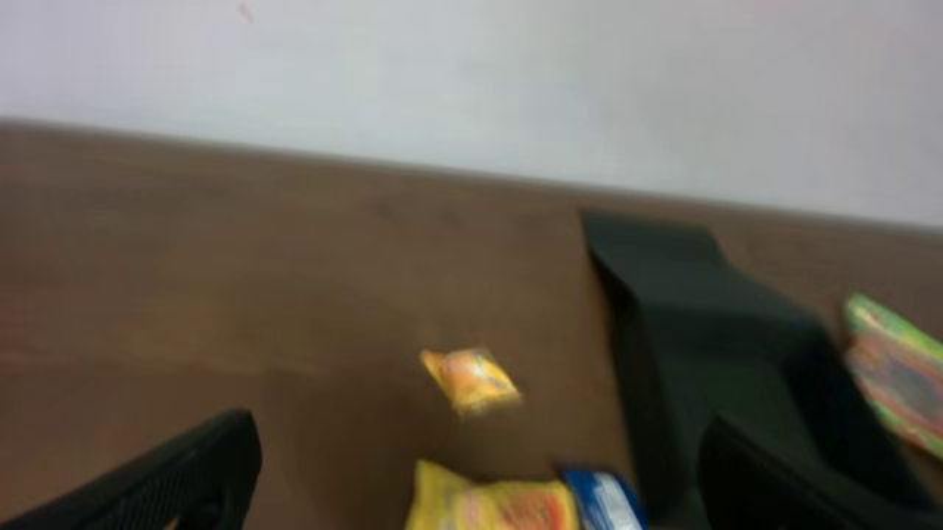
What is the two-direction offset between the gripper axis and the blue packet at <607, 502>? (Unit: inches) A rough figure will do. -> 4 in to the right, then 10 in down
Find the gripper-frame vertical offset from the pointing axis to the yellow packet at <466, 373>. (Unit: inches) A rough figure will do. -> 8 in down
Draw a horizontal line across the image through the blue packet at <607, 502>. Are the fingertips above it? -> yes
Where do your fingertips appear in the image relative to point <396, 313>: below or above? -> below
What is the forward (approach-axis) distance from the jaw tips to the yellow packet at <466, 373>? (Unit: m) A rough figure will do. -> 0.26 m
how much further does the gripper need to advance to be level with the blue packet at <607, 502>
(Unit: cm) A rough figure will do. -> 19 cm
